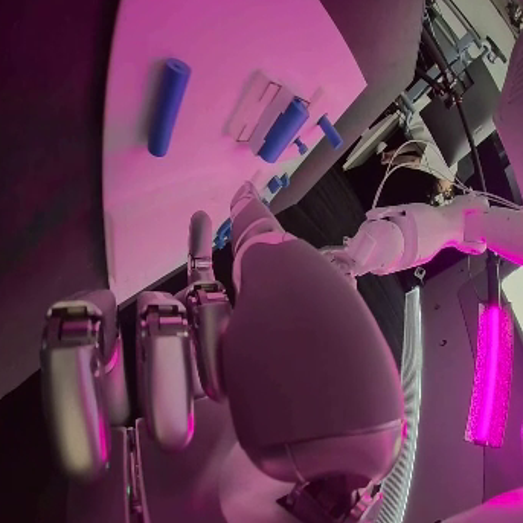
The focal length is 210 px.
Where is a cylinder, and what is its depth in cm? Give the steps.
Location: (166, 107)
Opposite edges: (153, 154), (179, 60)
Span in the image = √((179 − 153)² + (154 − 60)²) = 98 px
True span ≈ 4.7 cm
Depth = focal length × true span / span in the image = 210 × 4.7 / 98 = 10.1 cm
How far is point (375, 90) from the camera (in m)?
0.309
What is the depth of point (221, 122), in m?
0.153
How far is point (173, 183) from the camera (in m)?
0.177
